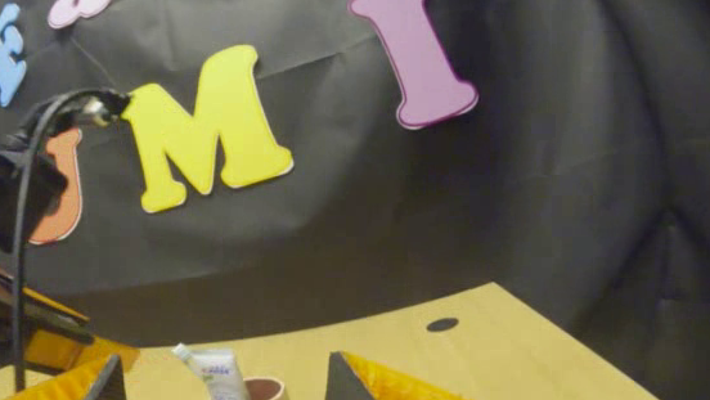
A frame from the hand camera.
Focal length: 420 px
Query: How far does the camera sit from the spot at (x=90, y=19)?
Result: 85.3 cm.
Query: Can you tell how far the spot at (x=161, y=135) is from the camera?
Result: 79.6 cm.
Query: How far from the spot at (x=553, y=314) is the spot at (x=163, y=362)?
Result: 77.4 cm.
Query: What's the distance from my viewpoint to the spot at (x=553, y=314)?
Result: 74.1 cm.
